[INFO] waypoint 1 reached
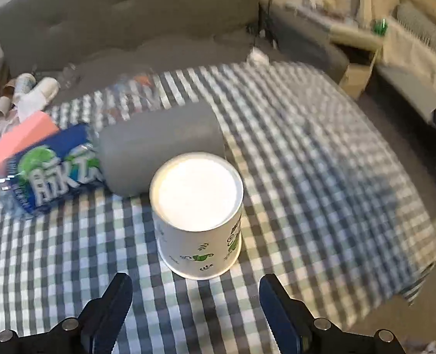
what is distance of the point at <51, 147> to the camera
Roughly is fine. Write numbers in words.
seven inches

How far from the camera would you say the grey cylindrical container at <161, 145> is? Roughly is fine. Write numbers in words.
seven inches

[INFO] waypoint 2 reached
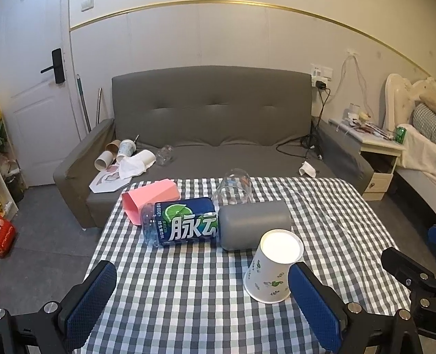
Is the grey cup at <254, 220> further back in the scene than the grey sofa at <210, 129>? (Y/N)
N

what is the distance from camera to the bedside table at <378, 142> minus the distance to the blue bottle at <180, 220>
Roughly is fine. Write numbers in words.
twenty-seven inches

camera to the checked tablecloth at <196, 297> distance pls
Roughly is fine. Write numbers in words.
ten inches

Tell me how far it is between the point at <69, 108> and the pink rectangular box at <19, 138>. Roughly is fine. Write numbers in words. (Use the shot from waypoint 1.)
five inches

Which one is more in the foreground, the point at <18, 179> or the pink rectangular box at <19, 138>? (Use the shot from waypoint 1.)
the point at <18, 179>

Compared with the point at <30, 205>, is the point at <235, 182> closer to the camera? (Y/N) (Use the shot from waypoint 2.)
Y

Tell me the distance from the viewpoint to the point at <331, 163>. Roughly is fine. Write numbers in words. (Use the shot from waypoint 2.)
thirty-nine inches

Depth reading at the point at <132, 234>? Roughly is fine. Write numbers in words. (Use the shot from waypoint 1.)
eight inches

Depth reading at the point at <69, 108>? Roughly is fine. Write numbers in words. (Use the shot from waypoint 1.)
twelve inches

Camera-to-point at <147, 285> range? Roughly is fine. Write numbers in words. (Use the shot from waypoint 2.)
ten inches

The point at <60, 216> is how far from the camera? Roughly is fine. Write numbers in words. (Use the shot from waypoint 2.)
forty-three inches

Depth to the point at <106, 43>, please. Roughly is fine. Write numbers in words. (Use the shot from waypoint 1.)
thirty-two inches

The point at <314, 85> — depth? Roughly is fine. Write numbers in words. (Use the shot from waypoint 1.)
fourteen inches

